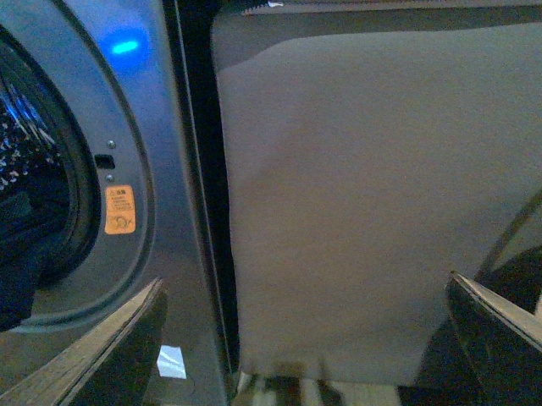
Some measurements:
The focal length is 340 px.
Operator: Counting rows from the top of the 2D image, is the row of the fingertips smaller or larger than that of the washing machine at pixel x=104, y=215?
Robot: larger
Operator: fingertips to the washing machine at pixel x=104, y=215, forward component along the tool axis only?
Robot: 19.6cm
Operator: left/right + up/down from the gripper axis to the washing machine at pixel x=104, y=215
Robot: left 16.7cm; down 9.7cm
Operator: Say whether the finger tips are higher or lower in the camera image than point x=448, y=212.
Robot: lower
